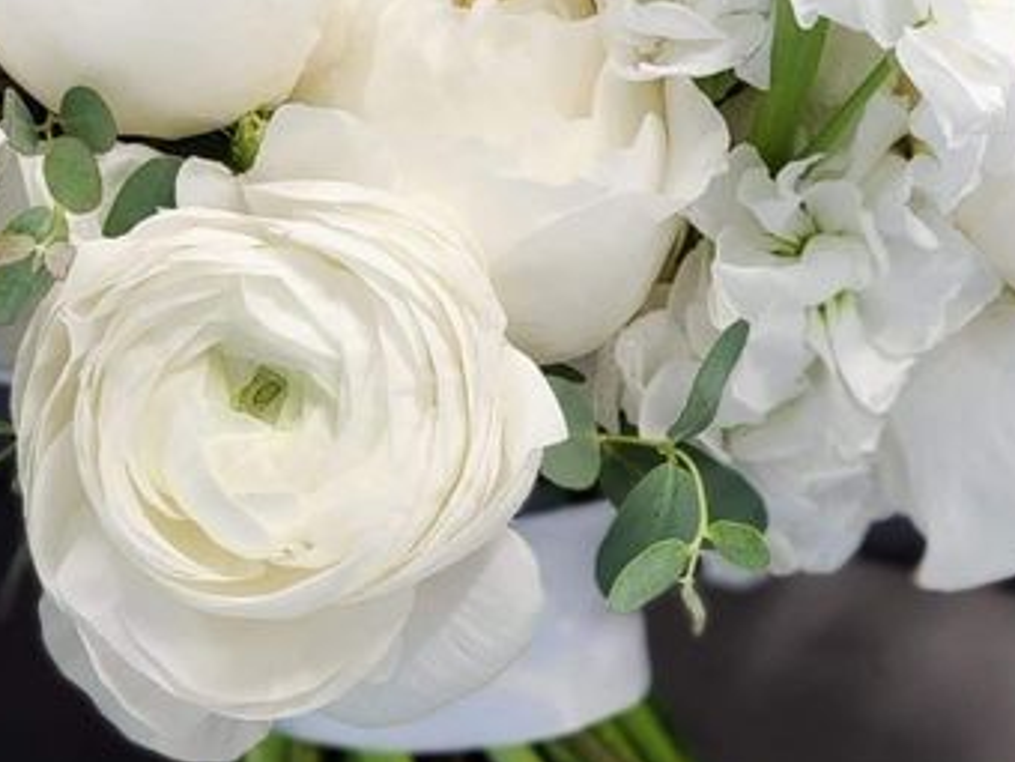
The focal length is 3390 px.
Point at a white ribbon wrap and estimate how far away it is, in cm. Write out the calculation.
Location: (544, 667)
Edge pixels: (300, 745), (604, 605)
Span in pixels = √((604 - 300)² + (745 - 605)²) = 335 px
Actual span ≈ 4.3 cm
Depth = focal length · actual span / span in pixels = 3390 · 4.3 / 335 = 43.5 cm
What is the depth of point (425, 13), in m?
0.35
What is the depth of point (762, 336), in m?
0.35
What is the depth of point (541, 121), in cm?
34.7
